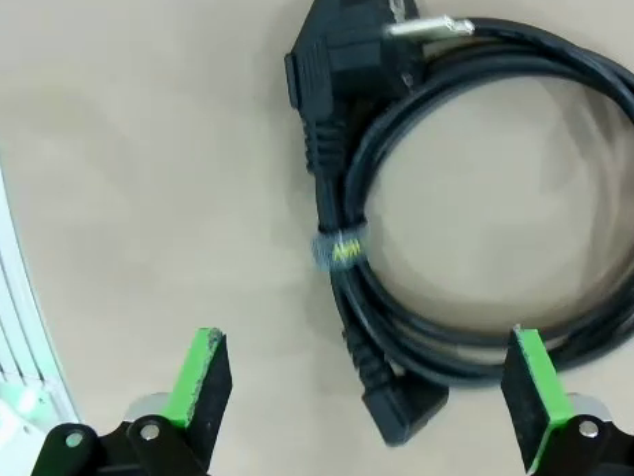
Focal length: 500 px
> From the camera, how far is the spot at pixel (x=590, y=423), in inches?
about 3.5in
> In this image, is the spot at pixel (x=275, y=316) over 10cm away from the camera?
yes
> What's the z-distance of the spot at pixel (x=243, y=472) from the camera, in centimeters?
about 25.8cm
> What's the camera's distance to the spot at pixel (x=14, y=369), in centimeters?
about 45.1cm
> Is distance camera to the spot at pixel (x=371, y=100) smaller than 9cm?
no
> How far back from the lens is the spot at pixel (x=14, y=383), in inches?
about 17.5in
